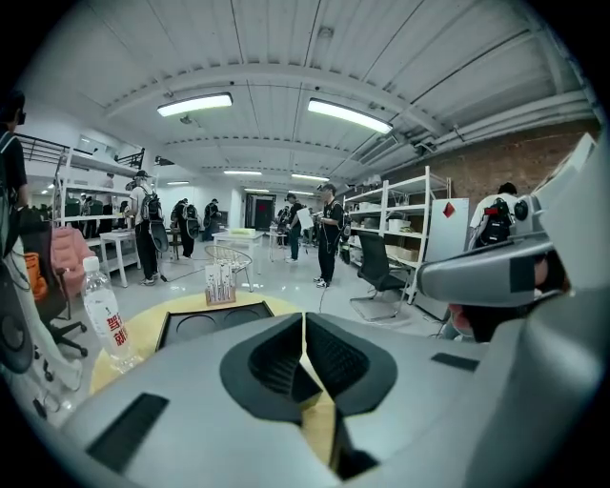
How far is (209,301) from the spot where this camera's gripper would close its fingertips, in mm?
469

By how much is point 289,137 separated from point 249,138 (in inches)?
36.92

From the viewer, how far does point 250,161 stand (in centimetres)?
401.4

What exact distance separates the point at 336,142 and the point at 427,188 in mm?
2171

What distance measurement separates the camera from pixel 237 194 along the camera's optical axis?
15.081ft

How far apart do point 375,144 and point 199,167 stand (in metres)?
5.395

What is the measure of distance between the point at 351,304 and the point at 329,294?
380 mm

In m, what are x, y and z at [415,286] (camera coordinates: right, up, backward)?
(1.587, -0.618, -1.752)

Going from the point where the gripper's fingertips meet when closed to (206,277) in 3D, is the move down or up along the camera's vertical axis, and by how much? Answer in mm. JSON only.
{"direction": "down", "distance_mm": 60}

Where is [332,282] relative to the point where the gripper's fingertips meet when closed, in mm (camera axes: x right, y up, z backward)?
(479, -659, -2458)

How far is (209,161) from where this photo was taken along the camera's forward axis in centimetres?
371.7

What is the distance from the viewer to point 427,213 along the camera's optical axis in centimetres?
161.8

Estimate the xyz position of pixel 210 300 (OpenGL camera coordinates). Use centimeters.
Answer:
(-32.1, -19.2, -41.5)

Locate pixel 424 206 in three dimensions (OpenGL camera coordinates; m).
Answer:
(1.669, 0.528, -1.651)

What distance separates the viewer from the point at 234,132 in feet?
8.137

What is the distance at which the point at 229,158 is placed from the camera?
371.9 centimetres

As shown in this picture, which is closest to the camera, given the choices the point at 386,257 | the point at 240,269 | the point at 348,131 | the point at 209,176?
the point at 386,257

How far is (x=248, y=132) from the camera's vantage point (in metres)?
2.529

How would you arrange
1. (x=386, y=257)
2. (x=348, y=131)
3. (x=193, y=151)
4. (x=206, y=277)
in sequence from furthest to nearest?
(x=193, y=151) → (x=348, y=131) → (x=386, y=257) → (x=206, y=277)

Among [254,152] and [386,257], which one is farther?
[254,152]

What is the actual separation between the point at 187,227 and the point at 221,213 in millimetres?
2069

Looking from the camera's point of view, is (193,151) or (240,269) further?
(193,151)

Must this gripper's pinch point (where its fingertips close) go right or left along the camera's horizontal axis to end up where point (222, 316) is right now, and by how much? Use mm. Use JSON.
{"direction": "left", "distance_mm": 201}

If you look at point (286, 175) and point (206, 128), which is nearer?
point (206, 128)

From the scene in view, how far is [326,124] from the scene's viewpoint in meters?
2.202

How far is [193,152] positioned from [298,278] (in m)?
4.371

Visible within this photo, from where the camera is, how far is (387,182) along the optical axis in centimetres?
248.6
